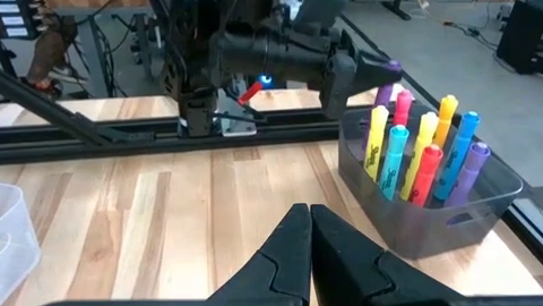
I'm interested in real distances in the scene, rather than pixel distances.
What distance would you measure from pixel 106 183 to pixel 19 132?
180 mm

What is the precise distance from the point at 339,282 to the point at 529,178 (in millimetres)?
2227

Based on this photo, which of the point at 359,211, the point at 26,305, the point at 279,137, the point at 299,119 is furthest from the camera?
the point at 299,119

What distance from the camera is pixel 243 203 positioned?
1.520 feet

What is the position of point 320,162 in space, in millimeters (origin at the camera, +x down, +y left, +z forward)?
(14, -72, 535)

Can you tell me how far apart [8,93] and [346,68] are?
0.417 meters

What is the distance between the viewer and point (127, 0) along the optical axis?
1.354 m

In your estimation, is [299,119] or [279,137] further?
[299,119]

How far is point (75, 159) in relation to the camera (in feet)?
1.749

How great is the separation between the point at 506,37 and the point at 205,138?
345.4 centimetres

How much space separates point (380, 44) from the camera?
11.529 feet

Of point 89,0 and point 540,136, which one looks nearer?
point 89,0

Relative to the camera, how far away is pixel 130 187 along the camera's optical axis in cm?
48.6

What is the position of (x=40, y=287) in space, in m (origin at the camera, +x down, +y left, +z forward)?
(0.131, 0.226, 0.360)

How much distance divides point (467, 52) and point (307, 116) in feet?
11.052

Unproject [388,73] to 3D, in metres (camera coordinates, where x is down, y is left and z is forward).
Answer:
(-0.089, -0.131, 0.409)

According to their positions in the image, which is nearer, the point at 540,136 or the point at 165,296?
the point at 165,296

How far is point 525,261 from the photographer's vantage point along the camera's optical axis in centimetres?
38.9

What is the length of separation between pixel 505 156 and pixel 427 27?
7.880ft

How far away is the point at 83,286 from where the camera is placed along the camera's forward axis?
0.363m

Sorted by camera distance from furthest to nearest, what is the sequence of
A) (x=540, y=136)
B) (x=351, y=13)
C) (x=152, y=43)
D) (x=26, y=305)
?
(x=351, y=13) → (x=152, y=43) → (x=540, y=136) → (x=26, y=305)

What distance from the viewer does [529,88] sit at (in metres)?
2.728

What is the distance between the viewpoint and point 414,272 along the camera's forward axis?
64 mm
